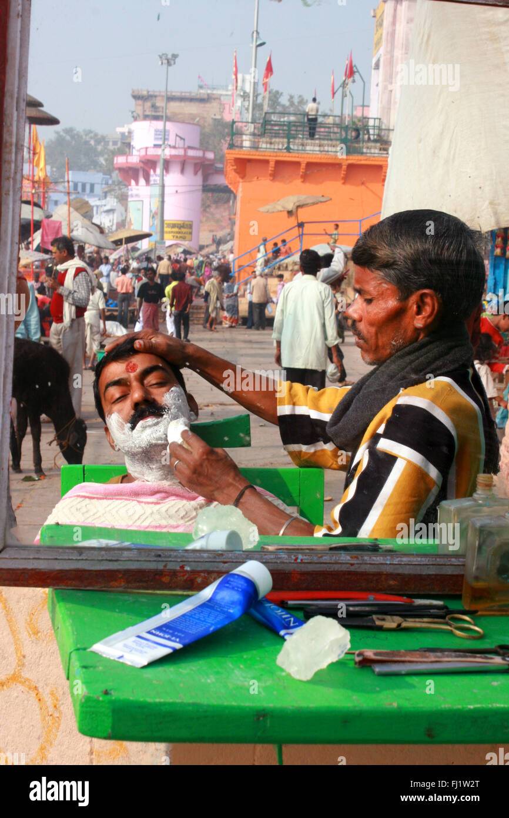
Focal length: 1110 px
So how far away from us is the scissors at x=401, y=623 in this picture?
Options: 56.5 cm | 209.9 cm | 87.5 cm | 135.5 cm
87.5 cm
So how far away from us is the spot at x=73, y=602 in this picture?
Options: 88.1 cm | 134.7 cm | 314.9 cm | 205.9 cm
88.1 cm
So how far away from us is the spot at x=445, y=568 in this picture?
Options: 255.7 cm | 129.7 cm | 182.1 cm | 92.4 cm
92.4 cm
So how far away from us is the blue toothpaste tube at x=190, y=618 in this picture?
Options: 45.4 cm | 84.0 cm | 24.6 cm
84.0 cm
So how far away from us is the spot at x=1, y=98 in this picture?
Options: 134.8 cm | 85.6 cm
85.6 cm
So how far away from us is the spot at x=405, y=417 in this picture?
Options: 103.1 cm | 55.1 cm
103.1 cm
